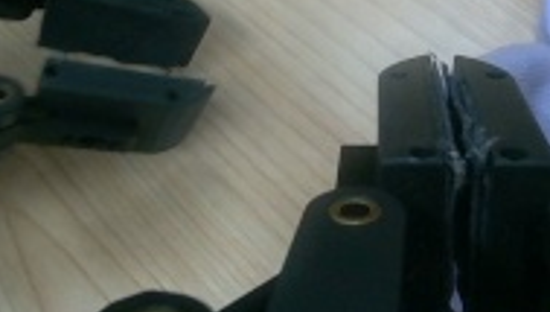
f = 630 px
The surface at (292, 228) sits 17.1 cm from the camera.
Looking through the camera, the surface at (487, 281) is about 7.8 cm away.
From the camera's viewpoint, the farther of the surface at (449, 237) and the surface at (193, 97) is the surface at (193, 97).
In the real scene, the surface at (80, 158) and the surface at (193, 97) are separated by 5.7 cm, point to point.
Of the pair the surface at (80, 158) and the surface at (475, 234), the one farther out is the surface at (80, 158).
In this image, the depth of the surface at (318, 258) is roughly 6.5 cm.
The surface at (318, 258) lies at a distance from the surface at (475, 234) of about 2.4 cm.
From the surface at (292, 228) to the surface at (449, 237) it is 9.3 cm.
